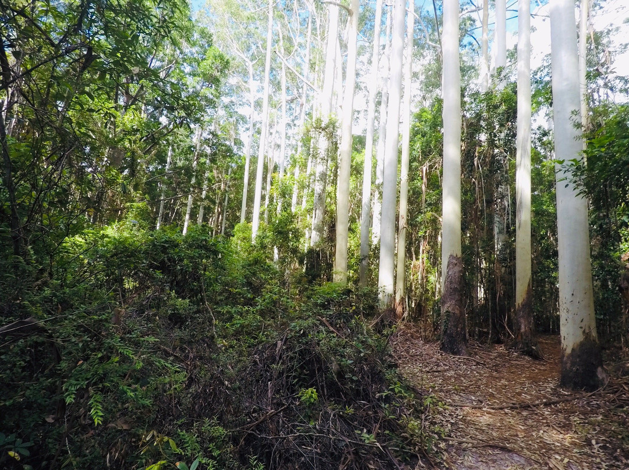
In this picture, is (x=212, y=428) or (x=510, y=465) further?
(x=510, y=465)

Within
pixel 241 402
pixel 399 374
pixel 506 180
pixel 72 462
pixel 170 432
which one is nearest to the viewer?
pixel 72 462

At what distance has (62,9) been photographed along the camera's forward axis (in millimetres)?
4637

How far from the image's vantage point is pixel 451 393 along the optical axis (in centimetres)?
532

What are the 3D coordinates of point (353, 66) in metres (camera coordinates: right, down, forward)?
(1.15, -4.94, 10.76)

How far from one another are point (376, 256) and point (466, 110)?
598 centimetres

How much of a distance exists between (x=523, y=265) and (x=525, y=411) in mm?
3965

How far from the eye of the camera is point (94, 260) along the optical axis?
13.2ft

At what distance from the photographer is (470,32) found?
19.4 meters

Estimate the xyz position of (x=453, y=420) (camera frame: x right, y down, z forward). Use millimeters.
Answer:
(1612, 2150, 4242)

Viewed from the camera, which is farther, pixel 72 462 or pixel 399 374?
pixel 399 374

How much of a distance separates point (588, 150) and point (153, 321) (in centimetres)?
494

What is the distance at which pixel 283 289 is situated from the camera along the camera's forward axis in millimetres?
7371

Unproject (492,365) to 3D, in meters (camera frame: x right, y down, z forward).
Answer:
(3.41, 2.50, 7.04)

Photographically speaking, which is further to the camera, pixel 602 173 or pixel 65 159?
pixel 602 173

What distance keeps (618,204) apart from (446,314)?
4.02m

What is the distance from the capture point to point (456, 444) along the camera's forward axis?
3676mm

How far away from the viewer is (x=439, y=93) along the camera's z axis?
1956cm

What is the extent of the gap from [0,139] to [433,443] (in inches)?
170

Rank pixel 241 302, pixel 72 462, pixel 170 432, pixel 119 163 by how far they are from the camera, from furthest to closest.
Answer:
1. pixel 119 163
2. pixel 241 302
3. pixel 170 432
4. pixel 72 462

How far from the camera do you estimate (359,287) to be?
9531 millimetres

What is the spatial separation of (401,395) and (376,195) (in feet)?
41.9

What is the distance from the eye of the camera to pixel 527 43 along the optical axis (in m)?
9.11
